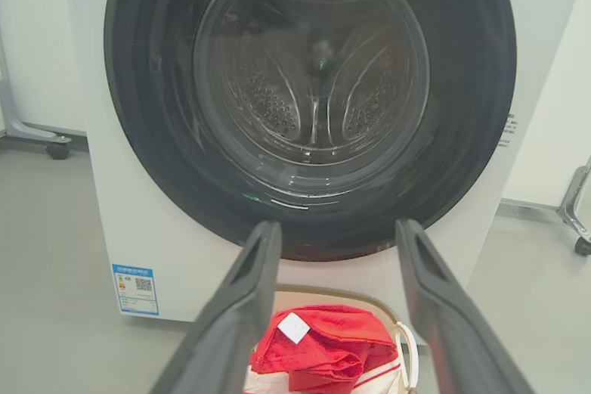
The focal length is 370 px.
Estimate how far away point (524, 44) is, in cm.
45.2
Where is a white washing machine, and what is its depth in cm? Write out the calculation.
Pixel: (316, 35)
Edge pixels: (86, 110), (531, 110)
Size in pixels = 531 - 86 = 445 px
True size ≈ 60.8 cm
Distance from the camera = focal length · true size / size in pixels = 370 · 60.8 / 445 = 50.6 cm
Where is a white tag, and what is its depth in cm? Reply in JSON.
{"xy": [292, 325], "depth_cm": 43.6}
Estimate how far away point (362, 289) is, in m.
0.617
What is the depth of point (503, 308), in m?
0.936
